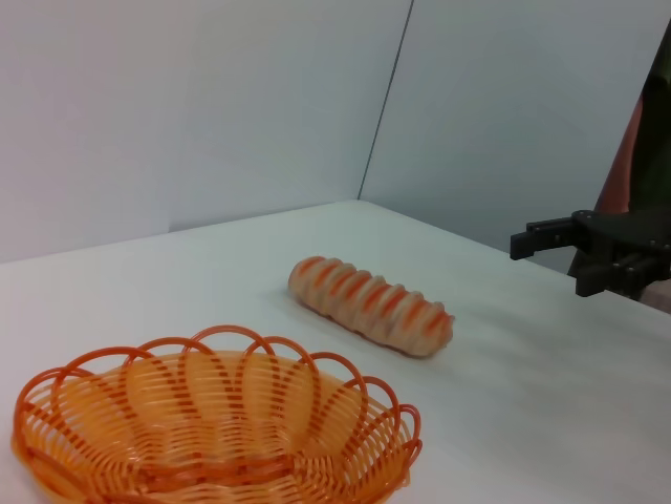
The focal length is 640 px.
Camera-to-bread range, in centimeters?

Approximately 49.3 centimetres.

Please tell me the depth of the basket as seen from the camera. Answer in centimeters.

It's about 32.4 centimetres away.

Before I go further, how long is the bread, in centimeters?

That's around 13.9 centimetres.

